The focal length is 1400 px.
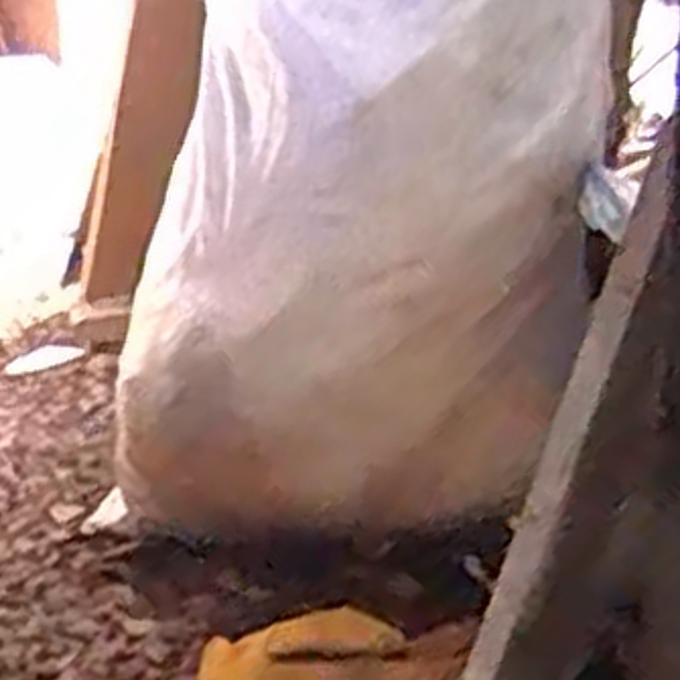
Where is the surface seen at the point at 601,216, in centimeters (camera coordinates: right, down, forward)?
(21.7, -10.3, 116.1)

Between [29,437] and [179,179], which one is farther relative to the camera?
[29,437]

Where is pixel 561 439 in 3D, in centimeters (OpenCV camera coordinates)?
(12.8, 5.7, 82.6)

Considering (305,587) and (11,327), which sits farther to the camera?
(11,327)

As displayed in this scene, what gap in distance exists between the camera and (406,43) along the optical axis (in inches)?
41.44

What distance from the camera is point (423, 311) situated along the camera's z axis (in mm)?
1158

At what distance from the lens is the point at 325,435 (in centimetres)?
114.0

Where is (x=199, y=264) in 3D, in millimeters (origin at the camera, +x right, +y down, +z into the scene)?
(-119, -64, 1189)

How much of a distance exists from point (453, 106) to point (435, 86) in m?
0.027

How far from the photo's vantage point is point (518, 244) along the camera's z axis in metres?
1.170

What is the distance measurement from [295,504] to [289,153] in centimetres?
28.6

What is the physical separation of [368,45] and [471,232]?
0.610ft

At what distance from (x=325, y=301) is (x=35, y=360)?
76.1cm

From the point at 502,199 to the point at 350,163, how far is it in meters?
0.140

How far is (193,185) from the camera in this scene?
1.212 meters

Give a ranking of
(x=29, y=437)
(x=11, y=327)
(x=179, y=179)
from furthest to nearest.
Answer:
(x=11, y=327), (x=29, y=437), (x=179, y=179)

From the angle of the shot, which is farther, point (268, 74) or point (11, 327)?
point (11, 327)

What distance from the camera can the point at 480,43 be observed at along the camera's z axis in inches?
42.45

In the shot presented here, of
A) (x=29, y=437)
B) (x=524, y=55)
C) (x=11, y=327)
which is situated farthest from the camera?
(x=11, y=327)

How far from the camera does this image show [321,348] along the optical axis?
1.141 metres

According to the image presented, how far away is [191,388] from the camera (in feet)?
3.891

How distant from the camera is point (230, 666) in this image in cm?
115.0

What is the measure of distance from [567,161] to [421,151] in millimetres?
135
